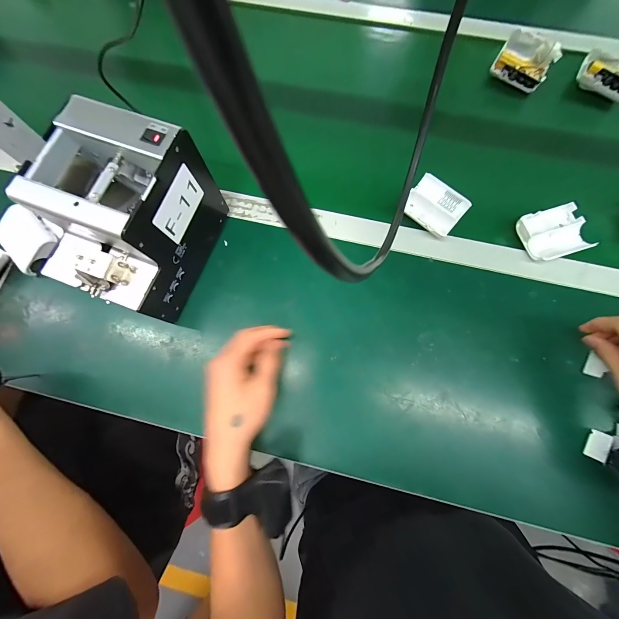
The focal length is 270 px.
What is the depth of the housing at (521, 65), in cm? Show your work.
Edge pixels: (541, 35), (511, 86)
Actual size ≈ 9.7 cm
Size in pixels = √((541 - 511)² + (86 - 35)²) = 59 px
Distance from the camera = focal length · actual size / size in pixels = 270 · 9.7 / 59 = 44.4 cm
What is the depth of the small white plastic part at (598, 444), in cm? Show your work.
Edge pixels: (604, 432), (593, 459)
Actual size ≈ 3.4 cm
Size in pixels = √((604 - 593)² + (459 - 432)²) = 29 px
Distance from the camera = focal length · actual size / size in pixels = 270 · 3.4 / 29 = 31.7 cm
